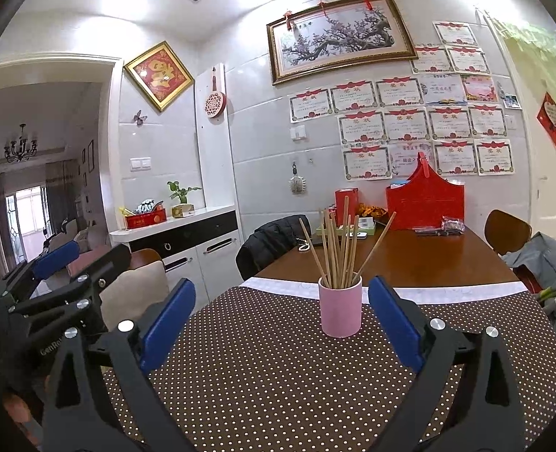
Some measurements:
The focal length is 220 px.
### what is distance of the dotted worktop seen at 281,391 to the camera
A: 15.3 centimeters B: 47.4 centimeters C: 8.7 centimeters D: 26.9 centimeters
D

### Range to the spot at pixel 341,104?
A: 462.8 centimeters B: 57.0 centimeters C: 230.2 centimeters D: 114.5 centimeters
D

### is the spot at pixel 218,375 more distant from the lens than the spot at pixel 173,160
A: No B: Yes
A

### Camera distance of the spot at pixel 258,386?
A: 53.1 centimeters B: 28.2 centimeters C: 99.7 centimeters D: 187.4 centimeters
B

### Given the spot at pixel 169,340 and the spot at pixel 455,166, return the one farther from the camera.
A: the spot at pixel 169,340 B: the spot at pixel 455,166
B

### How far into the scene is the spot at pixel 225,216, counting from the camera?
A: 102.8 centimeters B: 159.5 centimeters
B

